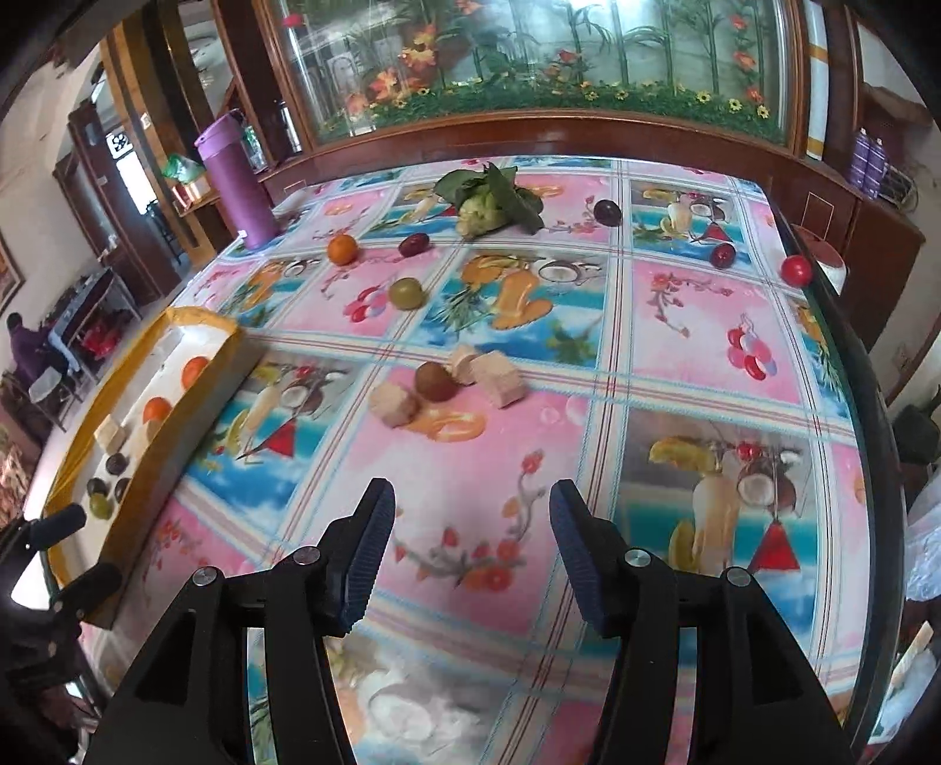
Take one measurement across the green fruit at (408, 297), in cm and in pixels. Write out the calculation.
Actual size ≈ 2.7 cm
Opposite edges: (396, 280), (417, 310)
Apparent size = √((417 − 396)² + (310 − 280)²) = 37 px
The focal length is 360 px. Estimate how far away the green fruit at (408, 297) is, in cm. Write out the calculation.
Depth = focal length × actual size / apparent size = 360 × 2.7 / 37 = 26.3 cm
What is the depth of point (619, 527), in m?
0.144
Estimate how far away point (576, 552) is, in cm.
8.6
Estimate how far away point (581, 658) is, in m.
0.112
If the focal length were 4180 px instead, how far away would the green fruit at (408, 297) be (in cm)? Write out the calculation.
Depth = focal length × actual size / apparent size = 4180 × 2.7 / 37 = 305.0 cm
